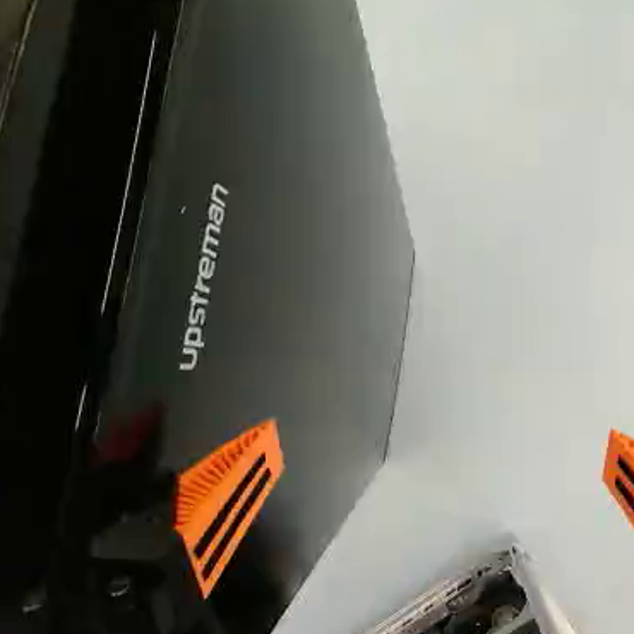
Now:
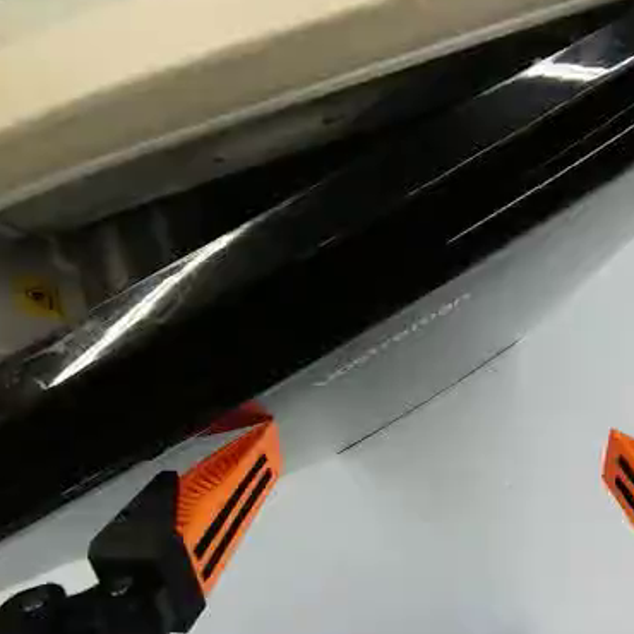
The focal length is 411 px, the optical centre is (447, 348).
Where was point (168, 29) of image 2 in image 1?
out of view
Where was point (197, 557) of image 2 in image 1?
on the gripper
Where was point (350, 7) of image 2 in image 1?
out of view
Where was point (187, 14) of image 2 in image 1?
out of view
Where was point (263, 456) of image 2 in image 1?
on the gripper
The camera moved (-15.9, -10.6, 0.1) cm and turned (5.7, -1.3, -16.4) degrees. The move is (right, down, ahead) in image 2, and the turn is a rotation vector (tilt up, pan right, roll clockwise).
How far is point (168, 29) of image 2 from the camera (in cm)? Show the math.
Match in image 1: out of view, so can't triangulate
Estimated depth ~ 11.9 cm
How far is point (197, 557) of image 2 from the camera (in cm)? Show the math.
Match in image 1: it moves with the camera, so can't triangulate
Estimated depth ~ 12.0 cm
